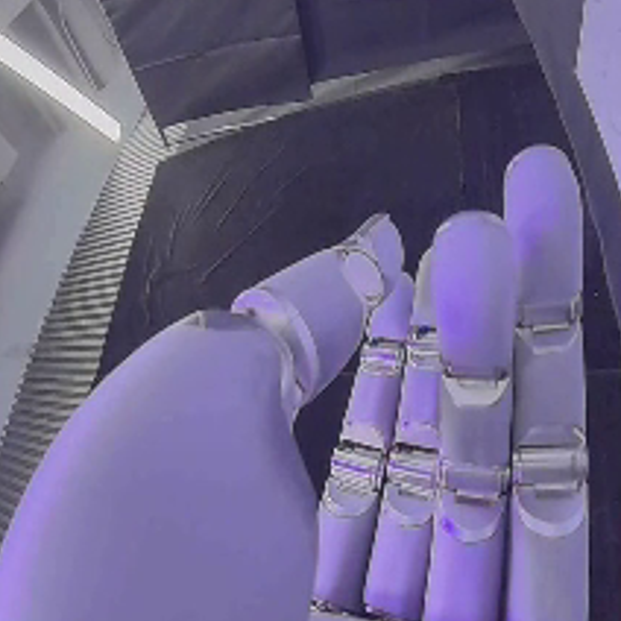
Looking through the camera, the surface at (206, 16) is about 110 centimetres away.
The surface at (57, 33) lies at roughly 207 centimetres from the camera.
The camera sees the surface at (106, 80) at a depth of 246 centimetres.
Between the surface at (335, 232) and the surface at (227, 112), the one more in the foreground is the surface at (335, 232).
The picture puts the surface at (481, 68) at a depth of 109 centimetres.
